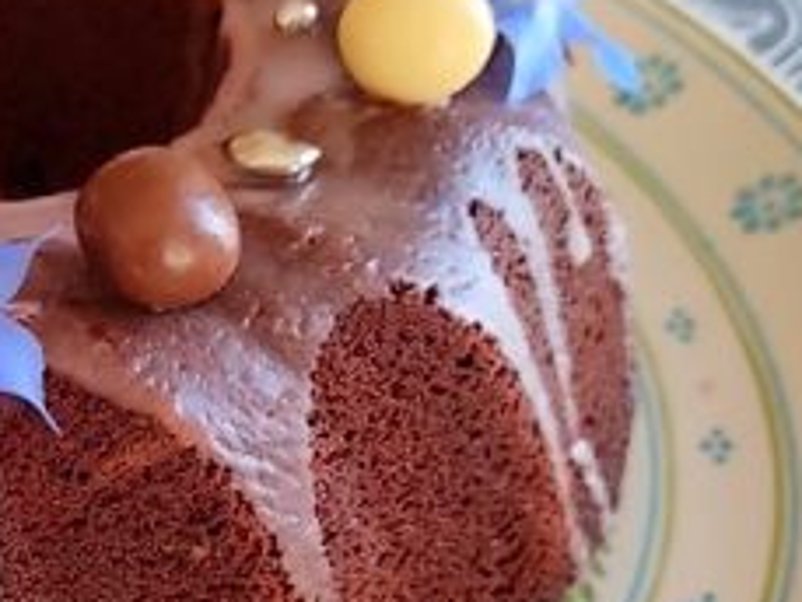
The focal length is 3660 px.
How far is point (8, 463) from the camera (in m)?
0.536
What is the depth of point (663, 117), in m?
0.689
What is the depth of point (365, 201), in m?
0.561
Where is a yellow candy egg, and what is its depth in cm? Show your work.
Position in the image: (415, 33)
Opposite edges: (341, 47), (495, 22)
Span in the image = √((495 - 341)² + (47 - 22)²) = 156 px
True span ≈ 2.4 cm
Distance = focal length · true span / span in the image = 3660 · 2.4 / 156 = 56.3 cm
